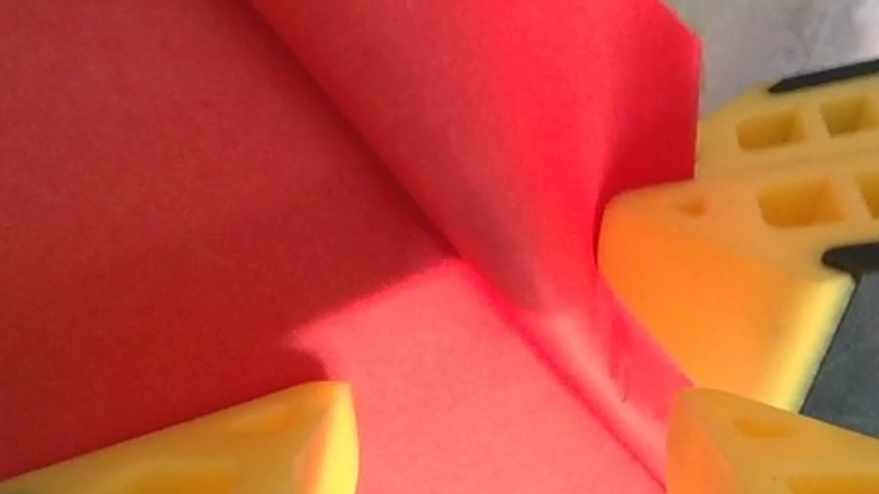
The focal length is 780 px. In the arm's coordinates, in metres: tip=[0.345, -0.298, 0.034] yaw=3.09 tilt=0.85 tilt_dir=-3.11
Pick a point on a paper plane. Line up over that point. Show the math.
Paper plane: at (184, 52)
Where the gripper would land: (454, 385)
Error right in the image: about -0.027 m
Error up in the image: about 0.049 m
Image right, in the arm's axes = (cos(yaw), sin(yaw)) = (cos(3.09), sin(3.09)) = (-0.999, 0.052)
Image up, in the arm's axes = (-sin(yaw), cos(yaw)) = (-0.052, -0.999)
Move = error right * image right + error up * image up = -0.027 * (-0.999, 0.052) + 0.049 * (-0.052, -0.999) = (0.024, -0.050) m
Target = tip + move = (0.345, -0.298) + (0.024, -0.050) = (0.369, -0.348) m
Length of the move = sqrt(0.024^2 + (-0.050)^2) = 0.055 m
Already lined up (within 0.02 m)? 0.055 >= 0.02, so no
